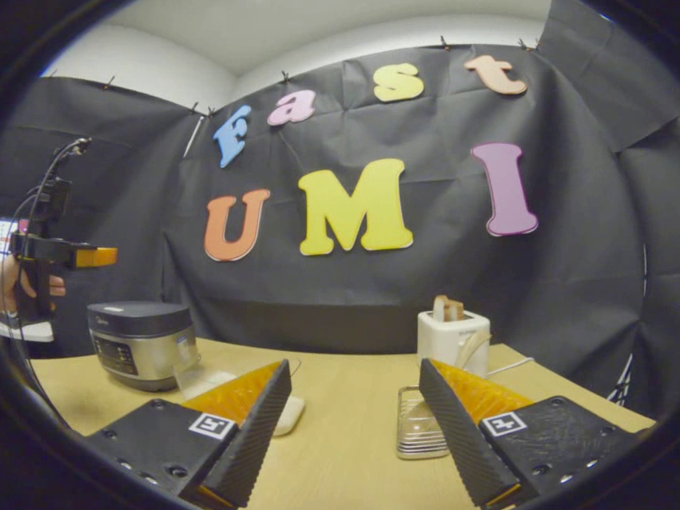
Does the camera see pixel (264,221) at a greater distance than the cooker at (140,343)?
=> Yes.
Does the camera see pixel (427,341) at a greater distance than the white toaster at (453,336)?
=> Yes.
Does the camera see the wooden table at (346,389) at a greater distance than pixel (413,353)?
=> No.
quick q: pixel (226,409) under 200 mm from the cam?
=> Yes.
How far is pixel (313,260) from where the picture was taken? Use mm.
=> ~865 mm.
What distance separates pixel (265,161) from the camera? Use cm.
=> ~102.1 cm.
